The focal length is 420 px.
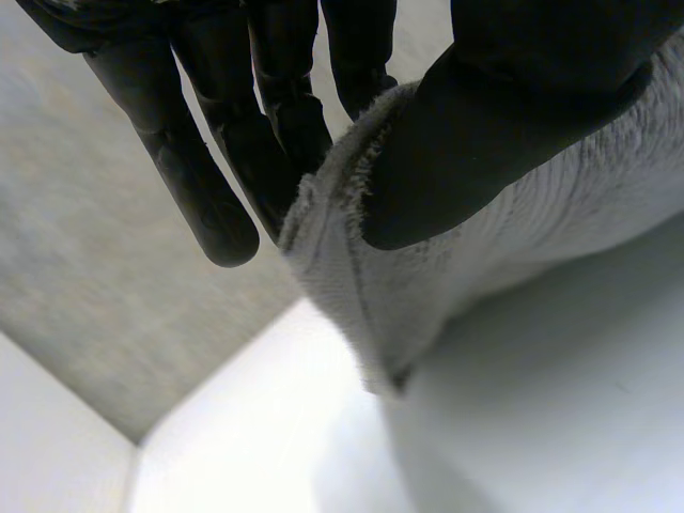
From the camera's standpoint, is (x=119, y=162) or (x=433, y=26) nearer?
(x=119, y=162)

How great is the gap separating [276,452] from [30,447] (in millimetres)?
289

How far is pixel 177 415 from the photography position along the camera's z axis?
64.0cm

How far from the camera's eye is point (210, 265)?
0.66 metres

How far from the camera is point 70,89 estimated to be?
56.5cm

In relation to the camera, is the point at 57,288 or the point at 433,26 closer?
the point at 57,288

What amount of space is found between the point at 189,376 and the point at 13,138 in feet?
1.36

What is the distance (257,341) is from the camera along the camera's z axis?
0.68 m

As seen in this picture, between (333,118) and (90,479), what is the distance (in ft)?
2.03

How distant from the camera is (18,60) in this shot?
54.3cm

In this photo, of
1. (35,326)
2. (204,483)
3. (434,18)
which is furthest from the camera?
(434,18)

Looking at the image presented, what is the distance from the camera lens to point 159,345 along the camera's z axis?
2.121ft

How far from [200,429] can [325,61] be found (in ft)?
1.94

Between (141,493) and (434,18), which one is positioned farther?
(434,18)

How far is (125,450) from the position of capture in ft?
2.01

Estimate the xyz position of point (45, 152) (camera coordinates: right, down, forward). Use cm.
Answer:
(-40.4, -14.6, 56.4)

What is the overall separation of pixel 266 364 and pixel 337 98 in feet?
1.45

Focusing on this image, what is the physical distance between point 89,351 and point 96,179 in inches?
9.90

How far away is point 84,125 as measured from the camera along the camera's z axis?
22.69 inches

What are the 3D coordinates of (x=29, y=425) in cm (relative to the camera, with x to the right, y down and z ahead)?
(-38.0, 20.1, 50.4)

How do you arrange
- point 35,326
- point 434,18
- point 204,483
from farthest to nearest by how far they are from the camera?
point 434,18
point 35,326
point 204,483

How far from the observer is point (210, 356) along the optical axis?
0.68 m

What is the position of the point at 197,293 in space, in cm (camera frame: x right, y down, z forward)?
(-22.9, 5.2, 65.6)
